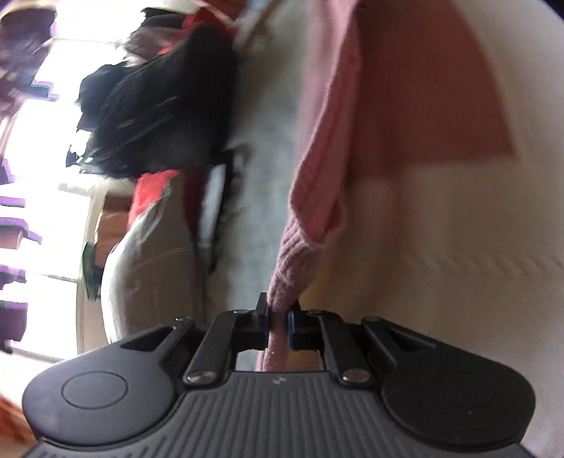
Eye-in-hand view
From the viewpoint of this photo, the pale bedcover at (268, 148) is 28 cm away.
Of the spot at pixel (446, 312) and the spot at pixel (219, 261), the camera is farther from the spot at pixel (219, 261).
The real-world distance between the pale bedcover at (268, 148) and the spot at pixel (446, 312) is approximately 24 cm.
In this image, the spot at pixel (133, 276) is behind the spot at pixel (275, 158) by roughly 19 cm.
